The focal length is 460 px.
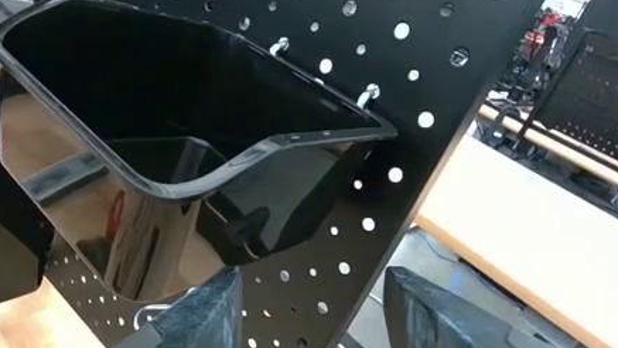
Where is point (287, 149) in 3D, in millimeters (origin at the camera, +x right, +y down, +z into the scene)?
(-6, -6, 120)

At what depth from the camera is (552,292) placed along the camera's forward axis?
83.1cm

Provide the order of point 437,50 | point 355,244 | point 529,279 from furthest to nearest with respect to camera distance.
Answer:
point 529,279 → point 355,244 → point 437,50

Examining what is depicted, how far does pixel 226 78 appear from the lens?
0.684 ft

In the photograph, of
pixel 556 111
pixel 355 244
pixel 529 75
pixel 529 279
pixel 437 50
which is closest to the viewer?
pixel 437 50

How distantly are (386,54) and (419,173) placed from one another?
0.05 meters

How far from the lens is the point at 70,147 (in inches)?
4.52

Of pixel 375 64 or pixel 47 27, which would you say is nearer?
pixel 47 27

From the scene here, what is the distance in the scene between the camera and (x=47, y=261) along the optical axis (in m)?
0.33

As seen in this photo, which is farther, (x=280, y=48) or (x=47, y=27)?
(x=280, y=48)

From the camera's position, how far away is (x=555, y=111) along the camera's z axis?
2.00 m

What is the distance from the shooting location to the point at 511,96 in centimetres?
240.9

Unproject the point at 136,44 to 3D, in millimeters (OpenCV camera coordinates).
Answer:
(-67, -50, 175)

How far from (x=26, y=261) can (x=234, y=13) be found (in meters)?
0.22

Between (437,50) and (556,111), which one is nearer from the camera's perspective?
(437,50)

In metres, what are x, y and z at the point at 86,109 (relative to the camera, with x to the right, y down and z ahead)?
(-0.085, -0.025, 0.170)

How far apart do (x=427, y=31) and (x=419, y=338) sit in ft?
0.42

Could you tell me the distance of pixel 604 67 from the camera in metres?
1.88

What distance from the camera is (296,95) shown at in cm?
19.3

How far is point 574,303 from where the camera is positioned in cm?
82.5

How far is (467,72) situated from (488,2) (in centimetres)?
2.4

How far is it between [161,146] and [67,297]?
0.21m

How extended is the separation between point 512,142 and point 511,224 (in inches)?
50.14
